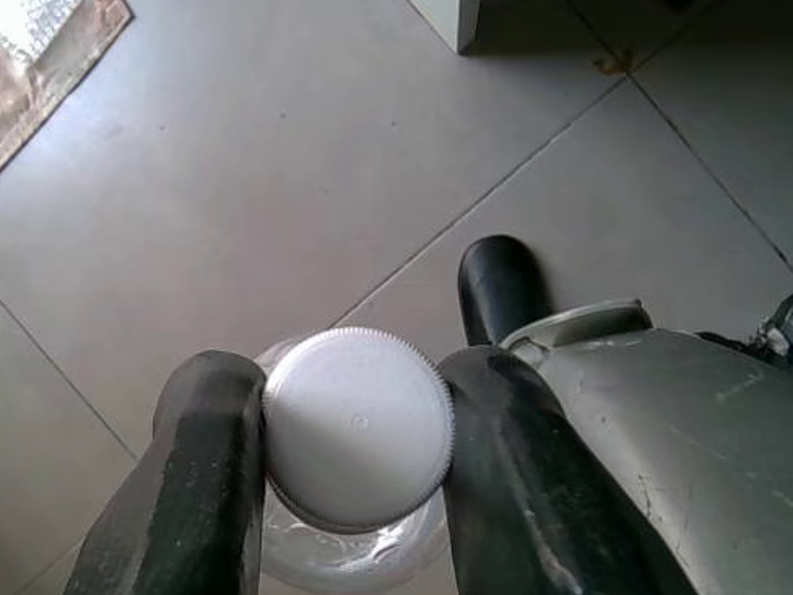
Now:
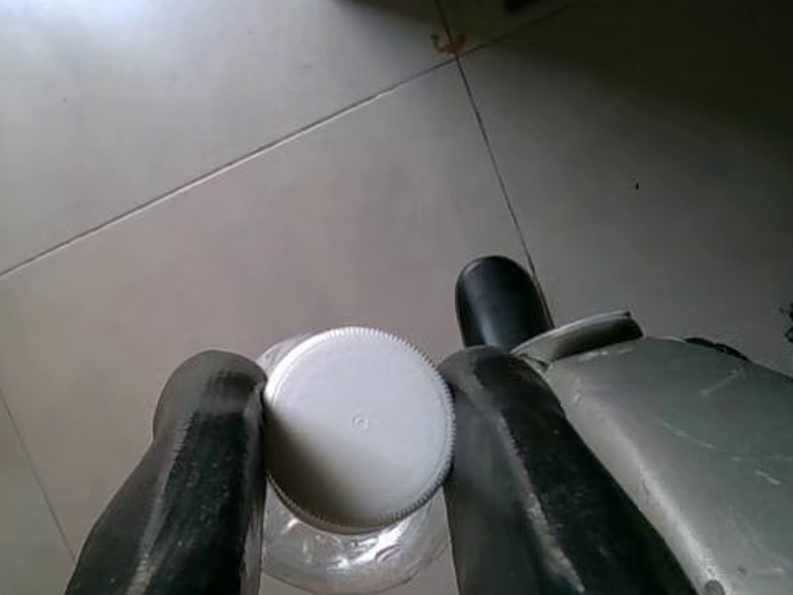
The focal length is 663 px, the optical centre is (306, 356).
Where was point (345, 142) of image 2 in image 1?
[531, 197]
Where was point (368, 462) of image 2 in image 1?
moved
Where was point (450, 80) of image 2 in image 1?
[629, 98]
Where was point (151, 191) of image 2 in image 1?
[334, 312]
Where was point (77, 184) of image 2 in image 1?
[251, 331]
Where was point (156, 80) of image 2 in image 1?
[308, 201]
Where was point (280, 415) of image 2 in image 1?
moved
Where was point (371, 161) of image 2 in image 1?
[566, 207]
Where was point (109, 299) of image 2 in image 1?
hidden
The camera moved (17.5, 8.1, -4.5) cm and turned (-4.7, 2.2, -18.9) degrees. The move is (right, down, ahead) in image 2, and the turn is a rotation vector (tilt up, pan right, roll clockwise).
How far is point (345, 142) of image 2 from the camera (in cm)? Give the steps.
In image 1: (531, 197)
Lens distortion: small
Corrected for the turn = (531, 197) rotated by (4.7, -2.2, 18.9) degrees = (555, 220)
Shift in x = 555 - 345 = 210 px
Pixels from centre = 555 - 306 = 249 px
Depth = (focal length * move right - pixels from centre * move ahead) / shift = (663 * 17.5 - 249 * (-4.5)) / 210 = (11602.5 - (-1120.5)) / 210 = 12723 / 210 = 60.6 cm
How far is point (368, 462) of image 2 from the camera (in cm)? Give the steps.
In image 1: it moved, so can't triangulate
Depth by eye ≈ 8.6 cm
